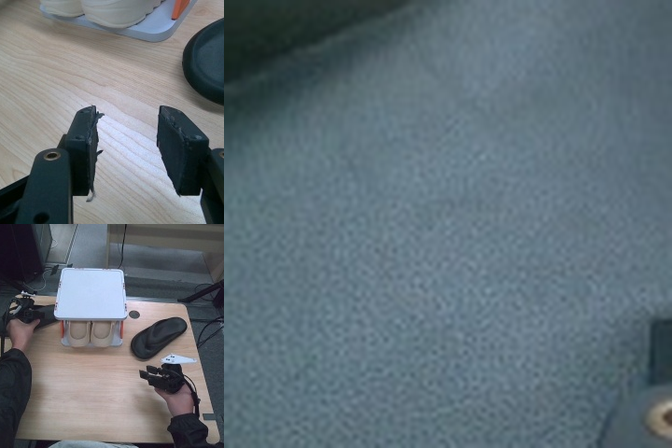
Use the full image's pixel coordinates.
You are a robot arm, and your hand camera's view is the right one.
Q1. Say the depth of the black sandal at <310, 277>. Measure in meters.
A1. about 0.116 meters

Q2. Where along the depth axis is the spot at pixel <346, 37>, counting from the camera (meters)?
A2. about 0.126 meters

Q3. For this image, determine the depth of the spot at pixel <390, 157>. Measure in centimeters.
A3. about 12.1 centimeters

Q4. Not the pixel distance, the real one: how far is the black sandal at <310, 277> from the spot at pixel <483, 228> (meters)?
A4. about 0.020 meters

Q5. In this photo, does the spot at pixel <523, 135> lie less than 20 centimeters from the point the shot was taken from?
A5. yes

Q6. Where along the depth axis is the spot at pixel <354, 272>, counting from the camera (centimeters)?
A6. about 11.6 centimeters

